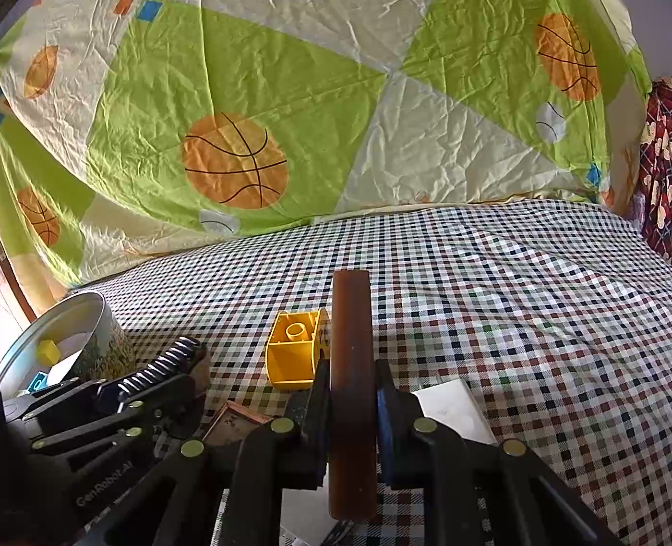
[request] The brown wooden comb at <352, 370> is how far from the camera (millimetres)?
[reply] 101 mm.
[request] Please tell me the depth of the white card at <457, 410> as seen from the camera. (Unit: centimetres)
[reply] 13.3 cm.
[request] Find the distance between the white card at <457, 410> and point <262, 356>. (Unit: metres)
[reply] 0.157 m.
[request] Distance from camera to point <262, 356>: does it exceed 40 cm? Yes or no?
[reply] No.
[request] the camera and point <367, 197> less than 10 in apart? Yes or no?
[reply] No.
